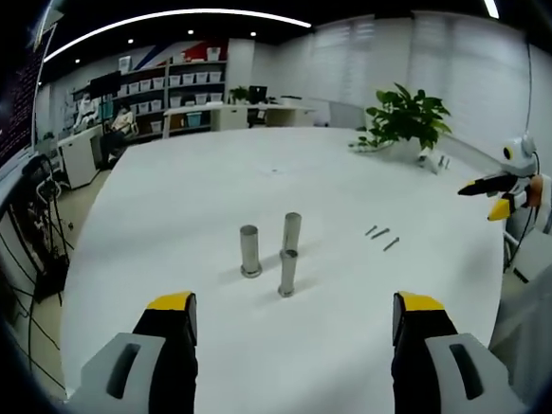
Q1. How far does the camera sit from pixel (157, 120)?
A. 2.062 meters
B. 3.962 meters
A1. B. 3.962 meters

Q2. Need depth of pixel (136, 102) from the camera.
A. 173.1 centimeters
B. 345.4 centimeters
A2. B. 345.4 centimeters

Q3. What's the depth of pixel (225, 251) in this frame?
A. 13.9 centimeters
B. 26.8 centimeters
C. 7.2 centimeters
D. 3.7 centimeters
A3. B. 26.8 centimeters

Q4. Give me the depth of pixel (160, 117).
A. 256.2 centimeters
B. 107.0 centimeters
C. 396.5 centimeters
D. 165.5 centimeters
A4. C. 396.5 centimeters

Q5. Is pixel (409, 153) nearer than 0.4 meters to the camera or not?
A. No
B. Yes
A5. A. No

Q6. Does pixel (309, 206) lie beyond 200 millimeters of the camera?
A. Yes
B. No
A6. A. Yes

